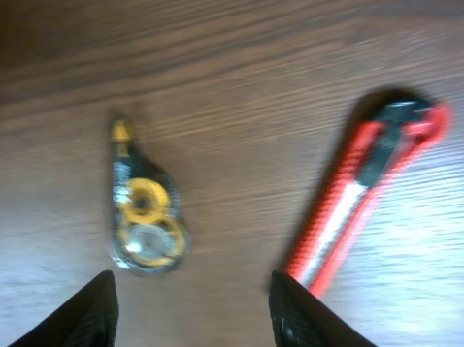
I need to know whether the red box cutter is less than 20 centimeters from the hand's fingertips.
Yes.

